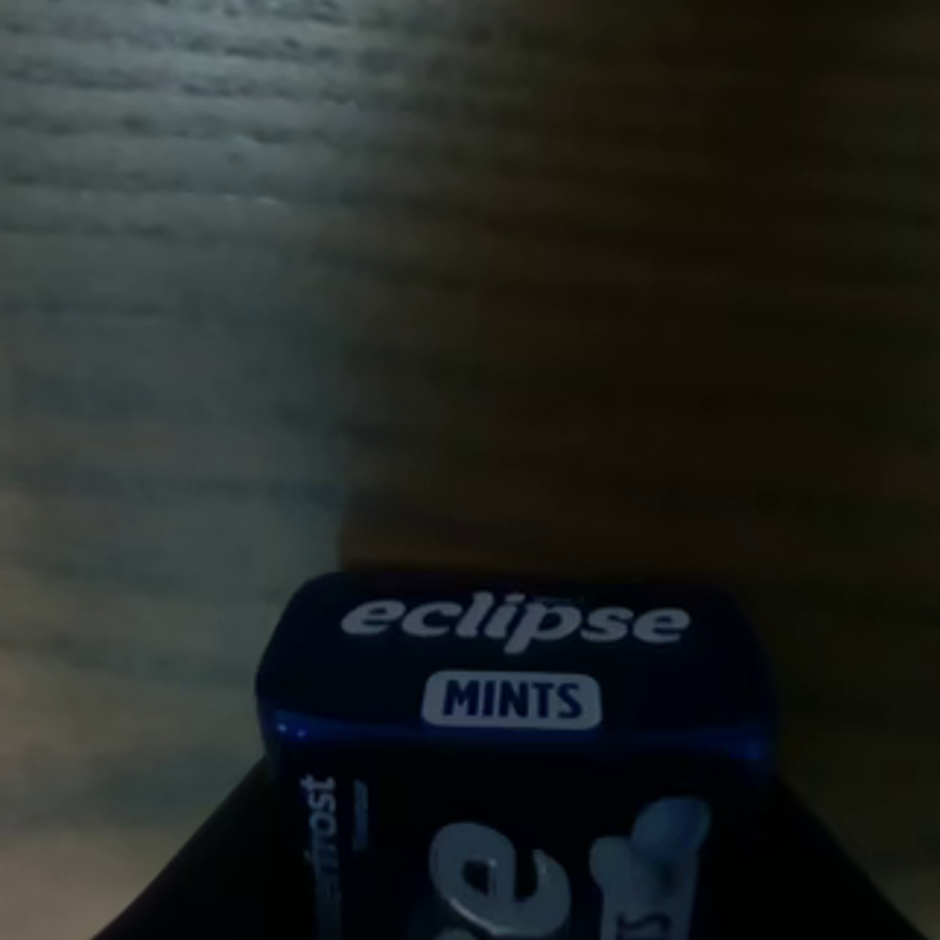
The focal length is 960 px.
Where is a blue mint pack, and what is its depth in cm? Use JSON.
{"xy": [521, 722], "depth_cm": 6.8}
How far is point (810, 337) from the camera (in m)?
0.078
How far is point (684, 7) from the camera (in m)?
0.069
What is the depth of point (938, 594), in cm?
8.6
